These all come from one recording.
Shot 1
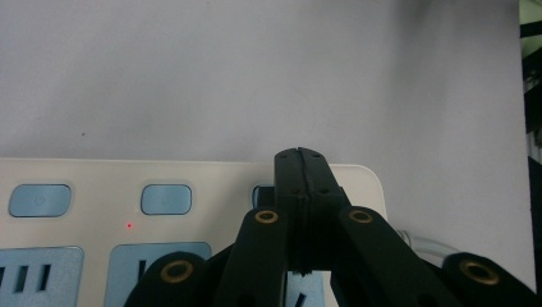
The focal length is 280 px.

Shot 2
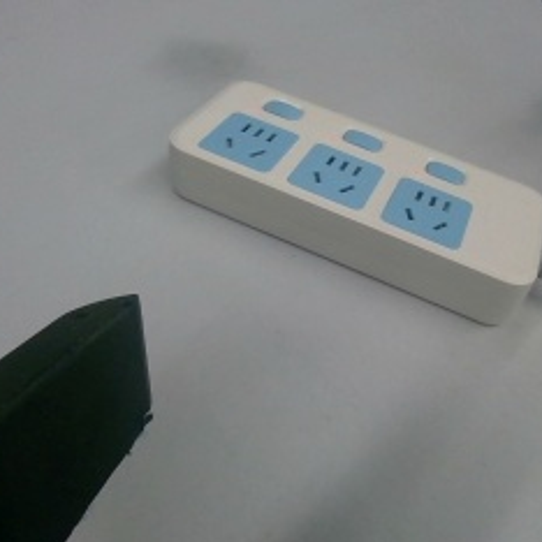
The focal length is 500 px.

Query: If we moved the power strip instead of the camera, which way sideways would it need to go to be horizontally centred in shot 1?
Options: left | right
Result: right
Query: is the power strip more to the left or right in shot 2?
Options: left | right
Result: right
